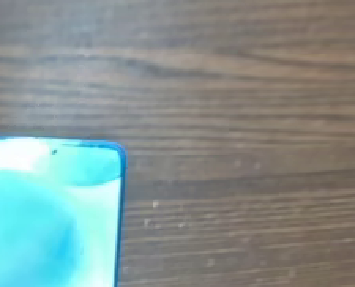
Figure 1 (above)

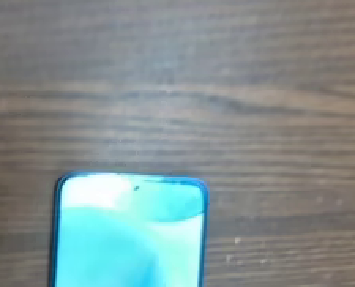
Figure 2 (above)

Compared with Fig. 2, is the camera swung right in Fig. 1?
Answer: Yes.
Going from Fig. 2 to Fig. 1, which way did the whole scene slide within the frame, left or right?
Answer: Left.
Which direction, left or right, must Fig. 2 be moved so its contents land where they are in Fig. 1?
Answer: Left.
